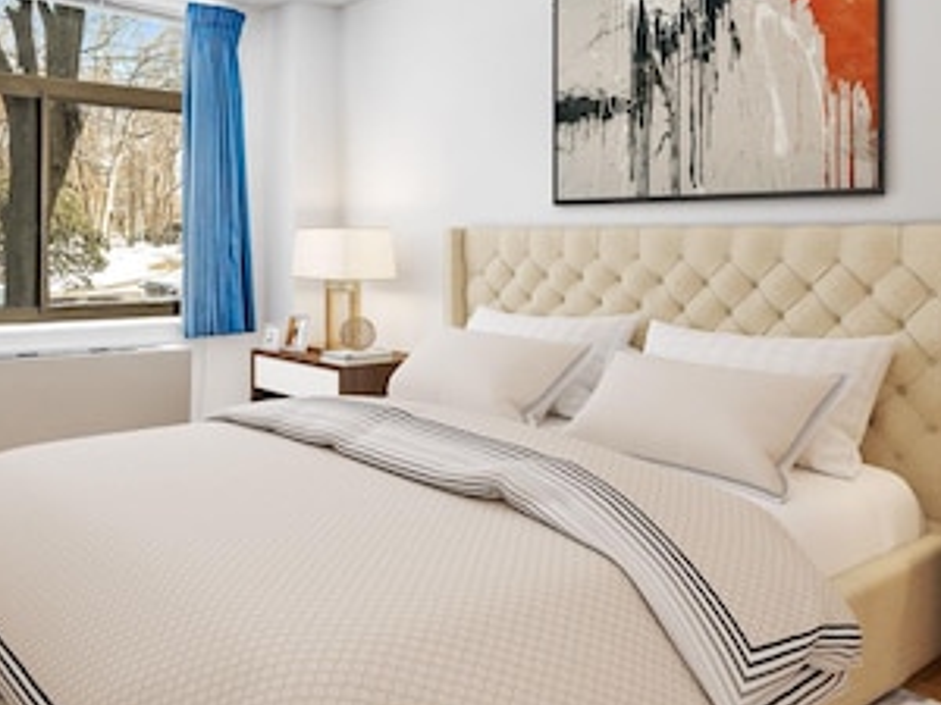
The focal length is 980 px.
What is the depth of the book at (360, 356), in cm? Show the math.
Edges: (320, 357), (400, 356)
Real size ≈ 38.6 cm
Apparent size = √((400 - 320)² + (357 - 356)²) = 80 px
Depth = focal length × real size / apparent size = 980 × 38.6 / 80 = 472.9 cm
